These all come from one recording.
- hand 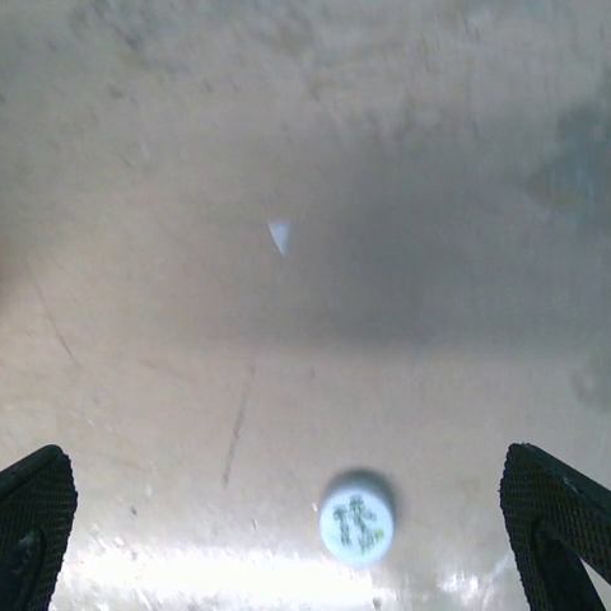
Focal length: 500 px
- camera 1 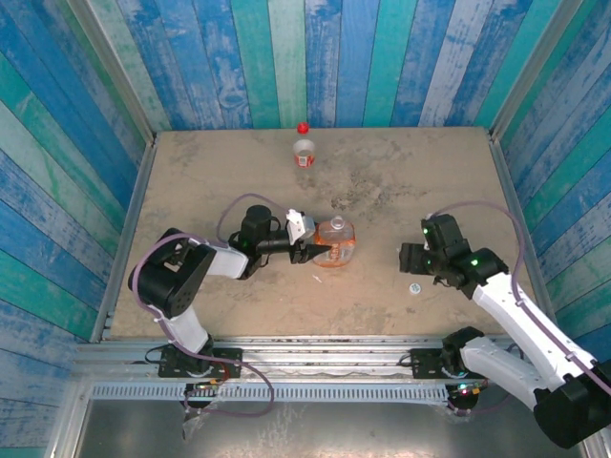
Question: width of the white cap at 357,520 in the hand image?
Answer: 2.9cm

